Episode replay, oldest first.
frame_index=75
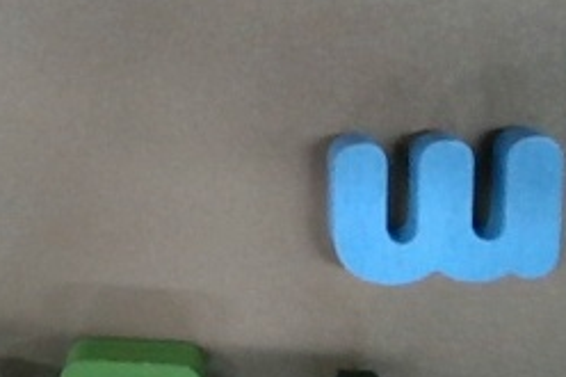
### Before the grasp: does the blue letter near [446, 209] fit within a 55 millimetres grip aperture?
Yes

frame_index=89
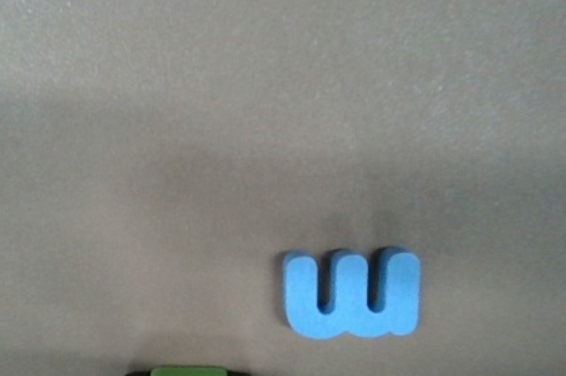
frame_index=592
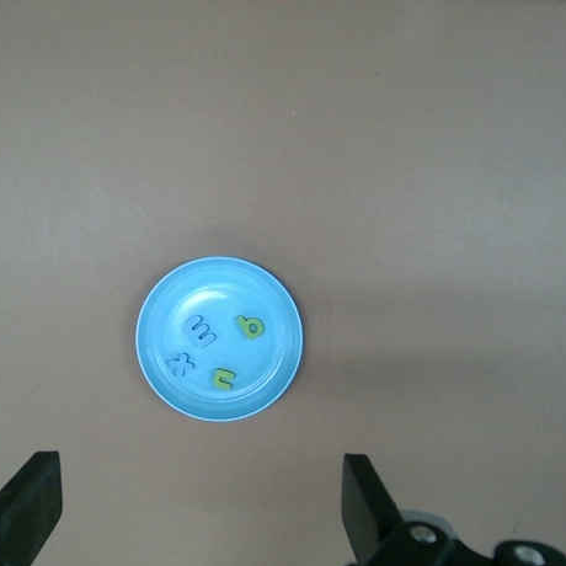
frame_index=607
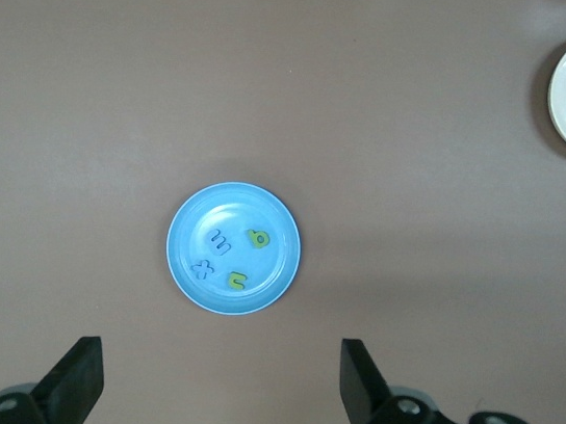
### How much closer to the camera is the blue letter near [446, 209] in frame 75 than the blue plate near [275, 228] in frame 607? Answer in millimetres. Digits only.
479

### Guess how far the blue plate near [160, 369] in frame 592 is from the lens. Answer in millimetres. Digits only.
591

